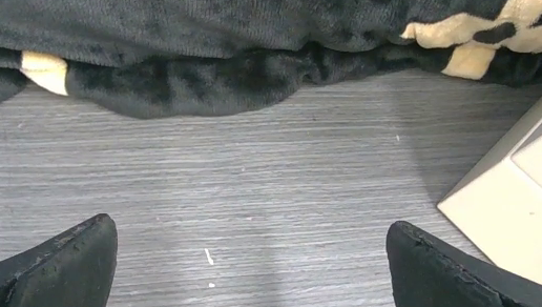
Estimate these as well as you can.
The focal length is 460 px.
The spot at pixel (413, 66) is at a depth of 359 mm.
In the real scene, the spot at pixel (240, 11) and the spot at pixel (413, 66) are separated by 164 mm, point to point.
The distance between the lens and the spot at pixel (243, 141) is 315 mm.
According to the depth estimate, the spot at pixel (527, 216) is 254 mm from the camera.
